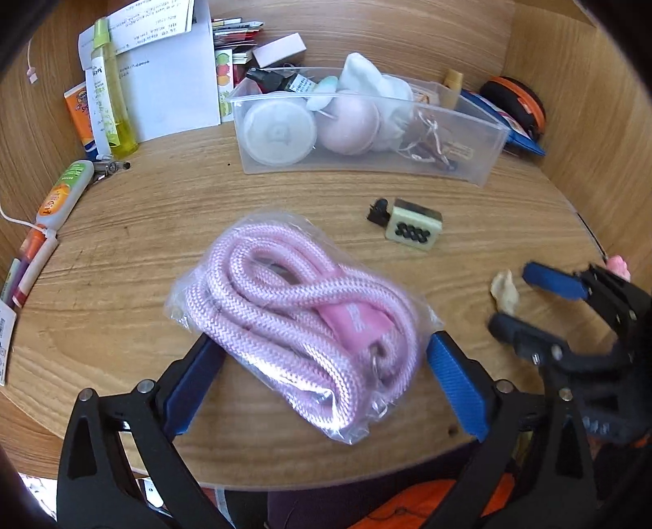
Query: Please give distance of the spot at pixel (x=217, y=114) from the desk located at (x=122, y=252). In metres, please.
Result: They're about 0.235 m apart.
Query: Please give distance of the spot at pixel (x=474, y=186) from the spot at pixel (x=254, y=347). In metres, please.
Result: They're about 0.263 m apart.
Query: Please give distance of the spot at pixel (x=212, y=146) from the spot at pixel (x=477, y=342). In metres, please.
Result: They're about 0.308 m apart.
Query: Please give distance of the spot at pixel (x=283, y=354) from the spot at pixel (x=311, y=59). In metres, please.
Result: They're about 0.451 m apart.
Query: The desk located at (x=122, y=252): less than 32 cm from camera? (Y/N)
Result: Y
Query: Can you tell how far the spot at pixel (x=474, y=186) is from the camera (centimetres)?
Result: Approximately 23.1 cm.
